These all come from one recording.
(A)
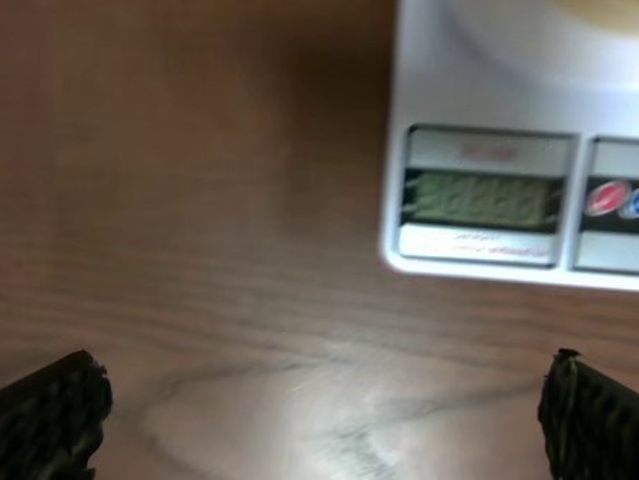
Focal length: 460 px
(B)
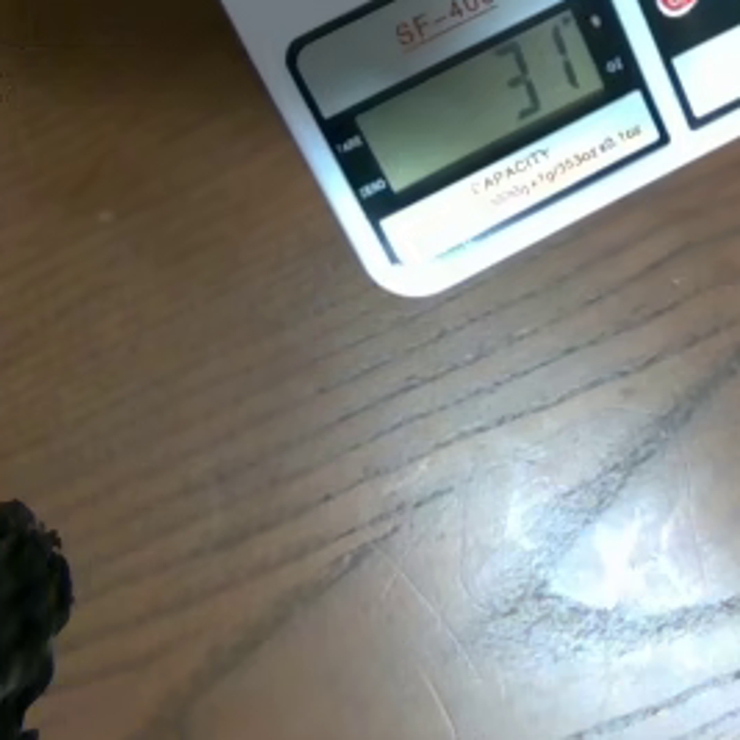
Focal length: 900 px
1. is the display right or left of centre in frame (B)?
Right
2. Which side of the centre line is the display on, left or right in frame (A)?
Right
